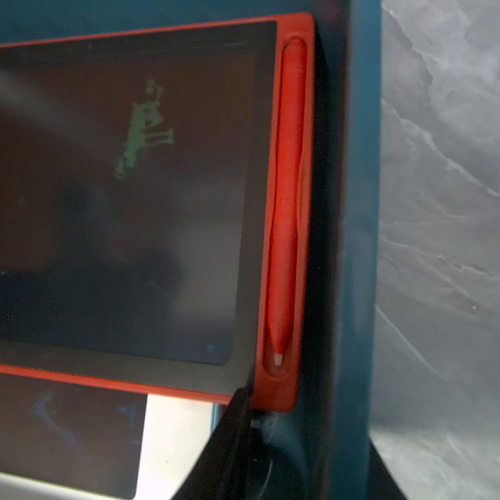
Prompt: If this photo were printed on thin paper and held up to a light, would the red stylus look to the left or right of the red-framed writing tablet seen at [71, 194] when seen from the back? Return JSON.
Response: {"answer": "left"}

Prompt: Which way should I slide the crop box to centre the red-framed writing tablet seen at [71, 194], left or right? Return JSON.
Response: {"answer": "left"}

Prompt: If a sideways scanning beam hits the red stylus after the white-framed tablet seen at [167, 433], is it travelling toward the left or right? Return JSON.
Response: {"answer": "right"}

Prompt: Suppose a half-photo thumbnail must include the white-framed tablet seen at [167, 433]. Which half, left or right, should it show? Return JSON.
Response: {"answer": "left"}

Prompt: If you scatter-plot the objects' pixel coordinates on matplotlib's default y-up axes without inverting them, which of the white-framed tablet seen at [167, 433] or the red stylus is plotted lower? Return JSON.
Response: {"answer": "the red stylus"}

